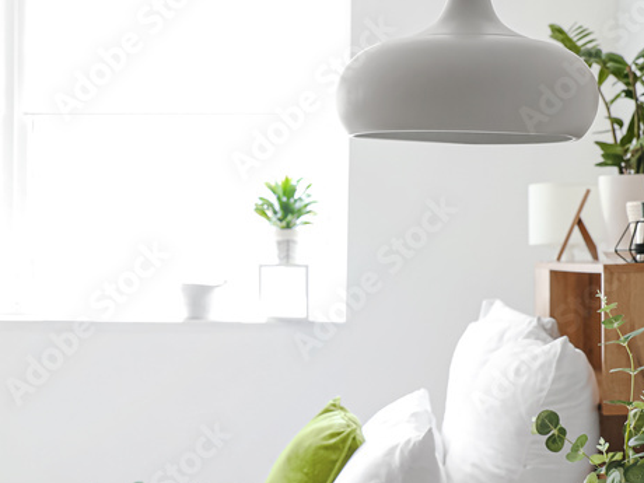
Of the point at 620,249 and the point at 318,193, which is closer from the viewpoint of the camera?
the point at 620,249

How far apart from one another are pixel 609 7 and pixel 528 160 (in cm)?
58

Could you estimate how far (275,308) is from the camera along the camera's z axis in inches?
158

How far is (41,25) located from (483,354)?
2.45 meters

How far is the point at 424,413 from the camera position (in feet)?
8.13

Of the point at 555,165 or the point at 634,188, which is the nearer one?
the point at 634,188

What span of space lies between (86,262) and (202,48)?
896 mm

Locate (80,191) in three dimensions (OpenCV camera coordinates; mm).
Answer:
(-897, -189, 4182)

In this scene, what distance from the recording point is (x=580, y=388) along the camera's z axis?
207 cm

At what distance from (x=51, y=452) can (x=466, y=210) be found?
5.52 feet

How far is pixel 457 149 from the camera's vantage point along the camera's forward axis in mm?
3976

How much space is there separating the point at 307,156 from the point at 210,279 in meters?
0.57

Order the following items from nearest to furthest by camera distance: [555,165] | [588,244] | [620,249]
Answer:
1. [620,249]
2. [588,244]
3. [555,165]

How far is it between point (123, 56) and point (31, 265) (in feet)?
2.76

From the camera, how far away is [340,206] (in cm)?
419

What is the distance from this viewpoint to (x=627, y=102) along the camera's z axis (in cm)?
368

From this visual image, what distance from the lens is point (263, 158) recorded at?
13.8 feet

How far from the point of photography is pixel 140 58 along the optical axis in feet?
13.8

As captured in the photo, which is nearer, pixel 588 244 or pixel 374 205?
pixel 588 244

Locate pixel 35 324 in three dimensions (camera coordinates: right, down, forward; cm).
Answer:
(-101, 29, 393)

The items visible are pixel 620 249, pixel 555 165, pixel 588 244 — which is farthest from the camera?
pixel 555 165

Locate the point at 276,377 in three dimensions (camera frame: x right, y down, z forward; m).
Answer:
(-0.16, 0.47, 3.94)

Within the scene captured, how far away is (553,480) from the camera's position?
207 cm
